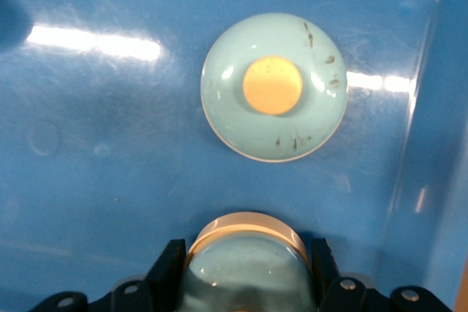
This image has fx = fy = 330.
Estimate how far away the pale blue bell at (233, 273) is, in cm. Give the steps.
Actual size ≈ 5.3 cm
Endpoints: (183, 273), (311, 273)
Size in the image = 311 - 183 = 128 px
Distance from the camera = focal length · actual size / size in the image = 330 · 5.3 / 128 = 13.7 cm
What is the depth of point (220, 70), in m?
0.120
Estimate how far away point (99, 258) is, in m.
0.165
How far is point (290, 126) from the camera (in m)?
0.118
